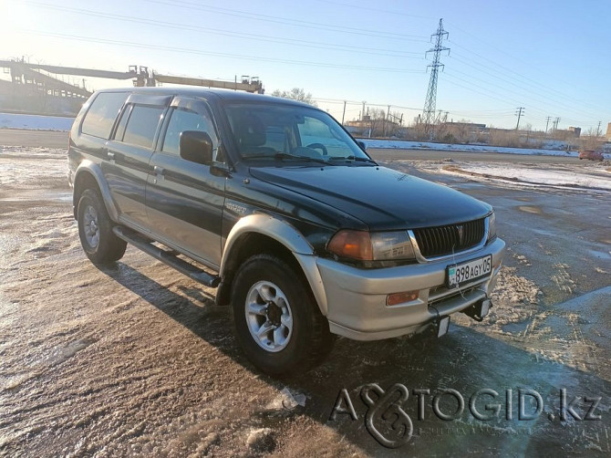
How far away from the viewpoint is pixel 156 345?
3439mm

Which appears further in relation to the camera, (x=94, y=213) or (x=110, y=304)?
(x=94, y=213)

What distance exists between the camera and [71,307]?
13.1 ft

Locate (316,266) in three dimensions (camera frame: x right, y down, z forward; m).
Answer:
(0.07, 0.23, 2.67)

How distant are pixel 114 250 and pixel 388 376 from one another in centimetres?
352

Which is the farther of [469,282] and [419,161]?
[419,161]

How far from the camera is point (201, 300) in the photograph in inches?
172

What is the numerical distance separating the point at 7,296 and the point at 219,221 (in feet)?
7.72

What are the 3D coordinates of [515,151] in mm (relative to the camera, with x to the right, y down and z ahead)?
(26617, -9758, 55031)

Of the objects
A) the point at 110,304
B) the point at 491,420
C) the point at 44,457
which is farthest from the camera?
the point at 110,304

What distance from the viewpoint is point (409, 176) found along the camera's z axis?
4.01 meters

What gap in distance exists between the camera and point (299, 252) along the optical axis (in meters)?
2.75

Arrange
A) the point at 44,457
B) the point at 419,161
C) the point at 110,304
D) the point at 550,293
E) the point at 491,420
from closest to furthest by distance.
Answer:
the point at 44,457, the point at 491,420, the point at 110,304, the point at 550,293, the point at 419,161

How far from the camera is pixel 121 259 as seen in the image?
215 inches

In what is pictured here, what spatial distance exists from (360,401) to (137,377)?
1.53 metres

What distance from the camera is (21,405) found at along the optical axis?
2627 mm

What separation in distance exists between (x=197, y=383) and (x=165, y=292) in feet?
5.71

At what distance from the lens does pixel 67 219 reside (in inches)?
277

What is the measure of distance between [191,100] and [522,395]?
3.56 meters

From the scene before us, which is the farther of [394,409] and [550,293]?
[550,293]

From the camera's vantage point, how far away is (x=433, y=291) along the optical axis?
9.25 ft

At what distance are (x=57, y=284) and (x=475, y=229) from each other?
13.4ft

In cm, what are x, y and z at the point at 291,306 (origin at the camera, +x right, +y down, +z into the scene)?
(-9, 51, 286)
